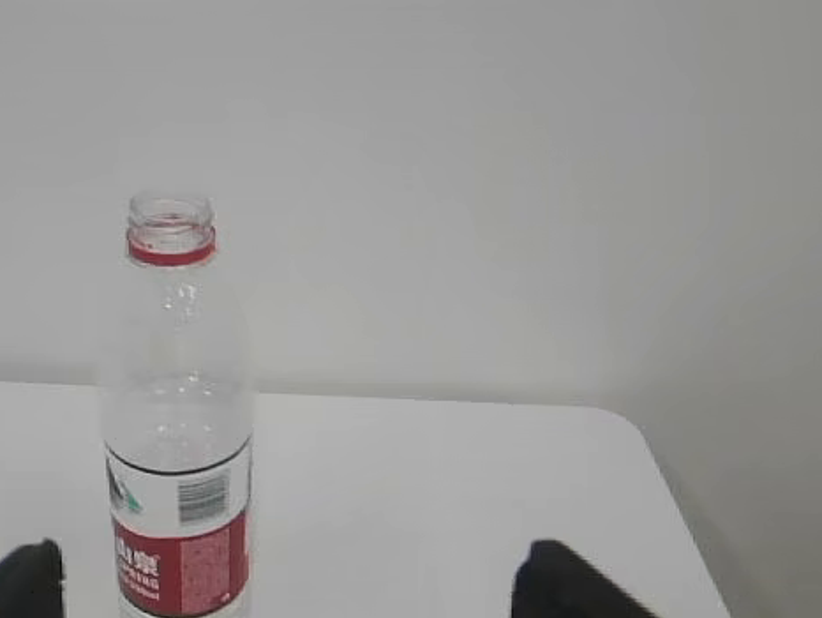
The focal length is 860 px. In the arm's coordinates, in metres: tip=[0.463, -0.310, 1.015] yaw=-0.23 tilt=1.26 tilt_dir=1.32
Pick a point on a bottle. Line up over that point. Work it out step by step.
Bottle: at (179, 512)
Where the gripper would land: below the picture
Gap right in the picture ≈ -0.028 m
Gap up in the picture ≈ 0.155 m
Picture right, in the arm's axes = (cos(yaw), sin(yaw)) = (cos(-0.23), sin(-0.23)) = (0.974, -0.228)
Picture up, in the arm's axes = (-sin(yaw), cos(yaw)) = (0.228, 0.974)
Move = gap right · picture right + gap up · picture up = -0.028 · (0.974, -0.228) + 0.155 · (0.228, 0.974) = (0.008, 0.157) m
Target = tip + move = (0.463, -0.310) + (0.008, 0.157) = (0.471, -0.153) m
Distance to move = √(0.008² + 0.157²) = 0.157 m
Lined up before moving (within 0.02 m)? 0.157 ≥ 0.02, so no
